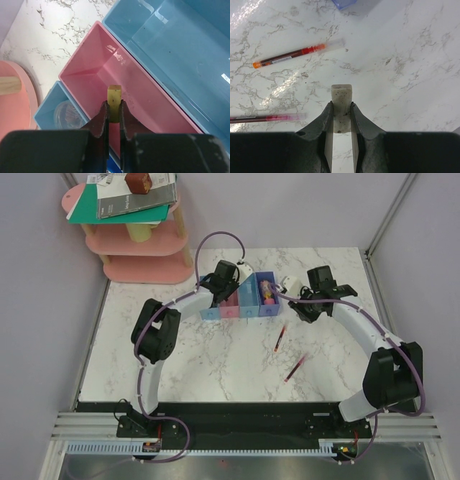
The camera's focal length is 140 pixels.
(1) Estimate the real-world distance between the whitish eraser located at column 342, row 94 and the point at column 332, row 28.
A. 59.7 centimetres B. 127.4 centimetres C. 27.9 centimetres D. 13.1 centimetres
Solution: D
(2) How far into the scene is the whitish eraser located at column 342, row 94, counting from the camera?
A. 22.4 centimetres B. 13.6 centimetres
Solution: B
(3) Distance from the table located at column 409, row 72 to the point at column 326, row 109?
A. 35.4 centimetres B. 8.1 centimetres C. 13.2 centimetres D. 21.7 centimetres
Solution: D
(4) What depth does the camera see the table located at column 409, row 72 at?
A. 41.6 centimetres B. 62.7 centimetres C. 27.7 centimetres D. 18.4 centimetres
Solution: C
